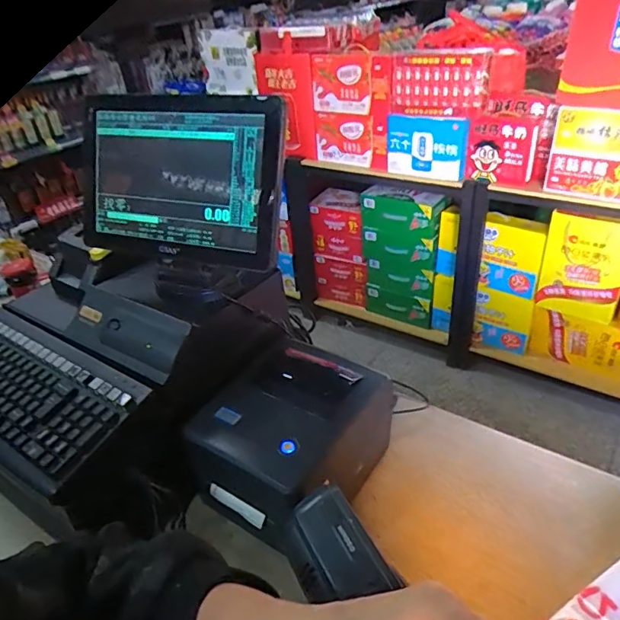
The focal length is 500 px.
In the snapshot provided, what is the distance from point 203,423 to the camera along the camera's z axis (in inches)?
25.27

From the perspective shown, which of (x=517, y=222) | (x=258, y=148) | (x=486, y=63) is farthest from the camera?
(x=517, y=222)

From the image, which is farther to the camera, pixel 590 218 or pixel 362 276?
pixel 362 276

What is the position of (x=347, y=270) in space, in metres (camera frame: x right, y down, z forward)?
(0.171, -0.178, 2.290)

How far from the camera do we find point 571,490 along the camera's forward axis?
688 mm

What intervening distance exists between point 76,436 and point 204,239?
0.926 feet

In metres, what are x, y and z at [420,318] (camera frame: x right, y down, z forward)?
(0.490, 0.039, 2.227)

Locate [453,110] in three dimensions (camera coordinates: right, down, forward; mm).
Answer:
(488, -680, 1714)

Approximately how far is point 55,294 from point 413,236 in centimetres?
146.4

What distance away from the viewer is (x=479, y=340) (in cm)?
210.4

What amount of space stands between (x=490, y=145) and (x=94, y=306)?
144.2 centimetres

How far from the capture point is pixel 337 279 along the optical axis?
2.330 m

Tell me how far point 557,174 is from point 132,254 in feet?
4.694

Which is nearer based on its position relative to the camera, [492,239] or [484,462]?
[484,462]

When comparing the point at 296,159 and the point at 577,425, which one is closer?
the point at 577,425

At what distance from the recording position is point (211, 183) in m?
2.447

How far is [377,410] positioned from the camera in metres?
0.686

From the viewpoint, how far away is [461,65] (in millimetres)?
1605

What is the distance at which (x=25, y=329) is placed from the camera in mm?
773

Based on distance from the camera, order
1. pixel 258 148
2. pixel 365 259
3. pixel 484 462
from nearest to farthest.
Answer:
pixel 258 148 → pixel 484 462 → pixel 365 259

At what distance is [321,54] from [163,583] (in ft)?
6.277

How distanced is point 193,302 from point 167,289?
6.4 centimetres

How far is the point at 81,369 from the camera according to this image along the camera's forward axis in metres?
0.664
